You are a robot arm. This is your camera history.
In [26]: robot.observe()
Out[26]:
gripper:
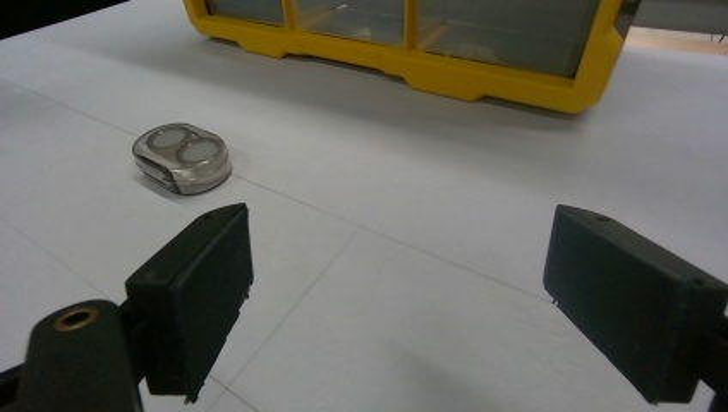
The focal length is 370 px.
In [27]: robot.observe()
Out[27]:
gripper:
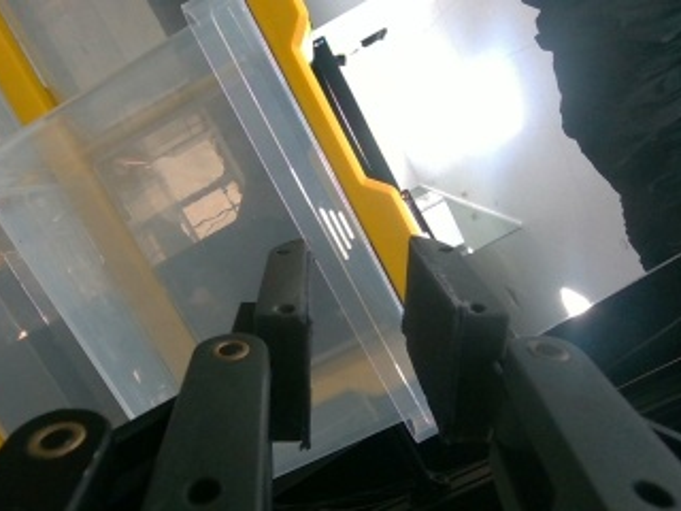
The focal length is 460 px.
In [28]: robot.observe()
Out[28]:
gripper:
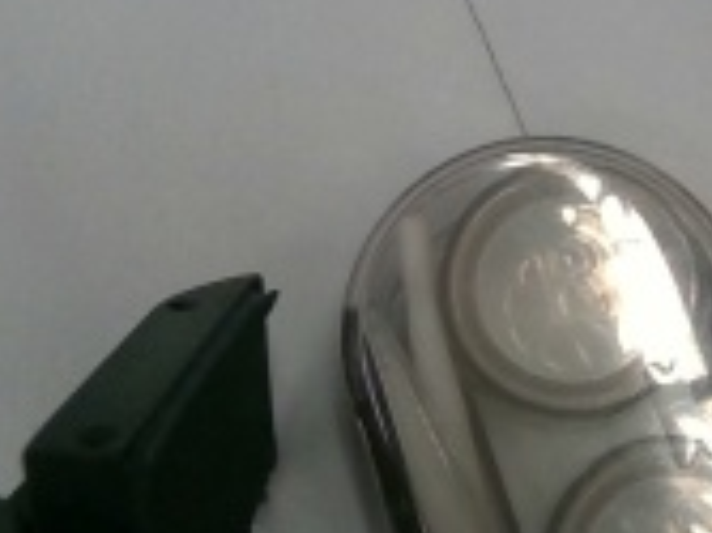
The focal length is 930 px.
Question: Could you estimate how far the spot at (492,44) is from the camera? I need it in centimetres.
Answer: 12.0 centimeters

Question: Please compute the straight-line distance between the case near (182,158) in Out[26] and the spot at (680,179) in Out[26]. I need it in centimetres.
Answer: 27.9 centimeters

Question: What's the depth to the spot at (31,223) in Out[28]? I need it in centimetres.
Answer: 12.4 centimeters

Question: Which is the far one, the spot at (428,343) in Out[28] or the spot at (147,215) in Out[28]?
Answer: the spot at (147,215) in Out[28]

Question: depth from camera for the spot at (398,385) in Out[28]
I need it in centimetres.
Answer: 9.0 centimeters

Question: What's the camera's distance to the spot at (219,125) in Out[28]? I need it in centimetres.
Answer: 12.3 centimeters

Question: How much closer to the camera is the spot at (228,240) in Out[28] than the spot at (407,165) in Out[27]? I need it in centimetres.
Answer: 317.8 centimeters

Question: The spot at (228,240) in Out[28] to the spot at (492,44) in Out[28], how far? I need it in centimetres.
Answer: 4.2 centimeters

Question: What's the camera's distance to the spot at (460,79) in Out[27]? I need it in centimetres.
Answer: 306.0 centimeters

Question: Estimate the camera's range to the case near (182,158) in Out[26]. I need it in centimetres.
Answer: 21.6 centimeters

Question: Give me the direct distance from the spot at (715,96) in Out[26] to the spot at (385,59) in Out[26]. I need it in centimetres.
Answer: 23.4 centimeters

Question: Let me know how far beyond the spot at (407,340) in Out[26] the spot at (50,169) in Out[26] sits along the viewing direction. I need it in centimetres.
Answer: 10.5 centimeters

